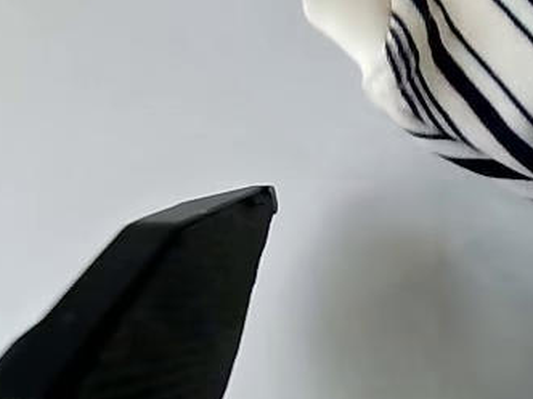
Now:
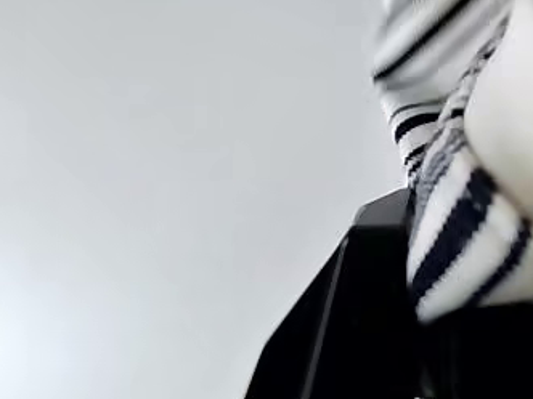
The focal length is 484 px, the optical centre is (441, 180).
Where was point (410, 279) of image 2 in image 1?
moved
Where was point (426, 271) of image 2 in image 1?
on the gripper
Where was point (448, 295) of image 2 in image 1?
moved
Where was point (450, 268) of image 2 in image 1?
moved
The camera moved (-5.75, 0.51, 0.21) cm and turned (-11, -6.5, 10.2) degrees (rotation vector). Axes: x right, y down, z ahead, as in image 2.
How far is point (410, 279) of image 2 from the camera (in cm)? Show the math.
In image 1: it moved, so can't triangulate
Estimated depth ≈ 6.4 cm
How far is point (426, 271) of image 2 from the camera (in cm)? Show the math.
In image 1: it moves with the camera, so can't triangulate
Estimated depth ≈ 6.2 cm
